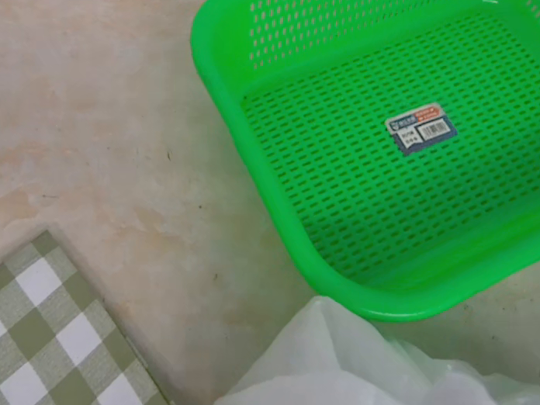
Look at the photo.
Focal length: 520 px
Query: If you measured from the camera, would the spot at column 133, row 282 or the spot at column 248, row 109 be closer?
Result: The spot at column 133, row 282 sits closer.
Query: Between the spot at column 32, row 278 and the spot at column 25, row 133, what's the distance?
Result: It's about 12.3 cm.
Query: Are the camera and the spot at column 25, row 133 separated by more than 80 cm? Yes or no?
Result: No.
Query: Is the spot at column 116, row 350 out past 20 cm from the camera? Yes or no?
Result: Yes.
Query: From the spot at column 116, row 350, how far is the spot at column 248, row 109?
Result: I'd say 21.2 cm.
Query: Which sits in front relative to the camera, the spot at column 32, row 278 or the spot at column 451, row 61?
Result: The spot at column 32, row 278 sits closer.
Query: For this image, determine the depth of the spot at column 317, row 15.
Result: The camera is 44.1 cm from the spot at column 317, row 15.
